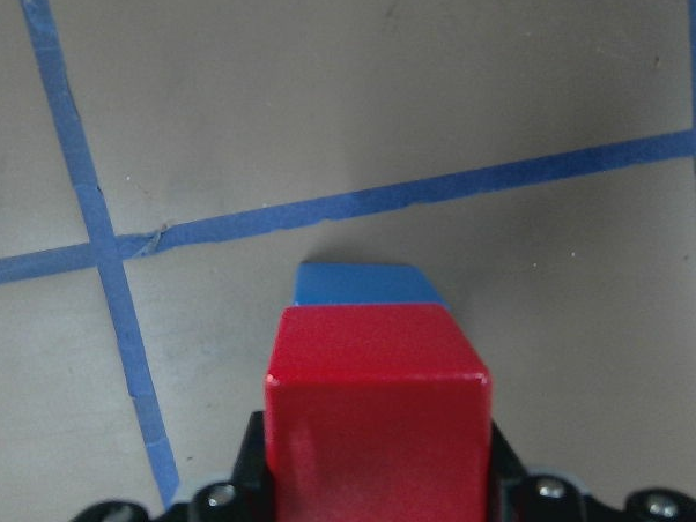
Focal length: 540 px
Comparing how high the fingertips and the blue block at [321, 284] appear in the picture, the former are lower.
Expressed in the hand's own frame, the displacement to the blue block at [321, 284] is 0.014 m to the left, 0.040 m up and 0.033 m forward.
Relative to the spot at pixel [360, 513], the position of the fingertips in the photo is higher.
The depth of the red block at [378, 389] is 0.124 m.
